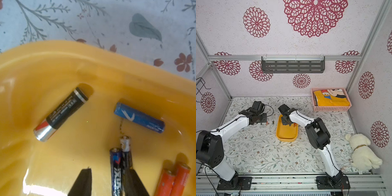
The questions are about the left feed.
Input: Tell me how far it is between the dark blue battery near 116,177 and the black-and-silver battery near 60,114. Tell me briefly.
Output: The dark blue battery near 116,177 and the black-and-silver battery near 60,114 are 6.6 centimetres apart.
Input: What would a ruler say the black-and-silver battery near 60,114 is, lengthwise? Tell me briefly.
Output: The longest side of the black-and-silver battery near 60,114 is approximately 5.0 centimetres.
Input: Find the depth of the dark blue battery near 116,177. Tell me briefly.
Output: From the viewpoint of this photo, the dark blue battery near 116,177 is 11.5 centimetres away.
Input: Let's figure out how wide the black-and-silver battery near 60,114 is. Tell me briefly.
Output: The width of the black-and-silver battery near 60,114 is 1.2 centimetres.
Input: distance from camera to the black-and-silver battery near 60,114? Tell me briefly.
Output: The estimated depth of the black-and-silver battery near 60,114 from the camera is 11.3 centimetres.
